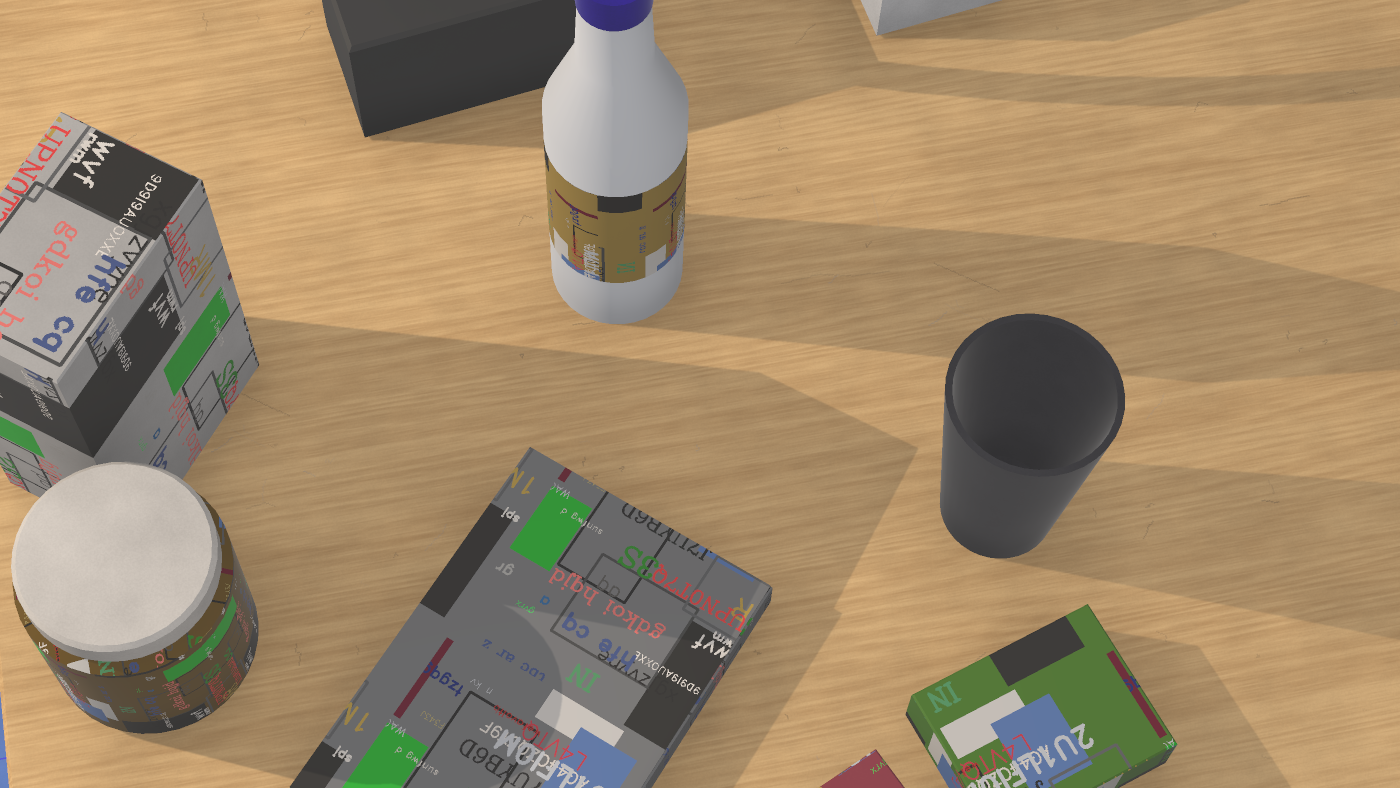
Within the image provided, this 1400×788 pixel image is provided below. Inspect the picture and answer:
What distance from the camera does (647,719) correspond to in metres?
1.02

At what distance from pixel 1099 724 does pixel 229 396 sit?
402 mm

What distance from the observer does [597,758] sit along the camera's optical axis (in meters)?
1.02

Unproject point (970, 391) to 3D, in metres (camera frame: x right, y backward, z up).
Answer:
(0.113, -1.034, 0.001)

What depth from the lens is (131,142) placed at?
3.800ft

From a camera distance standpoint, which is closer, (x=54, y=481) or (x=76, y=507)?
(x=76, y=507)

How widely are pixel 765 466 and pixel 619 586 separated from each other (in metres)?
0.09

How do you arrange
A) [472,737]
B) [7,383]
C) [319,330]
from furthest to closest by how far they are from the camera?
[319,330] → [472,737] → [7,383]

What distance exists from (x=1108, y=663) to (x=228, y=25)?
514 millimetres

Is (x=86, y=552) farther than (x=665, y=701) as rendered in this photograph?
No

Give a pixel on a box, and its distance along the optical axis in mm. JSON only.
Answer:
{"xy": [111, 312], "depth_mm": 939}

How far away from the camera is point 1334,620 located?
107.1 cm

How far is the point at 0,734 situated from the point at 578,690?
883mm

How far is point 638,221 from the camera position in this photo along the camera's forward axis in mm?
1041

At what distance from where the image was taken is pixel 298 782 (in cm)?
101.0

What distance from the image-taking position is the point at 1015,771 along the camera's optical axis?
101.0 cm

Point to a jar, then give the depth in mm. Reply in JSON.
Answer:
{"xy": [134, 597], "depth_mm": 956}

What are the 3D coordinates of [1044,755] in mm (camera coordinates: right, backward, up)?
(141, -1013, -148)

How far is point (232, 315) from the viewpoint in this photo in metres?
1.05
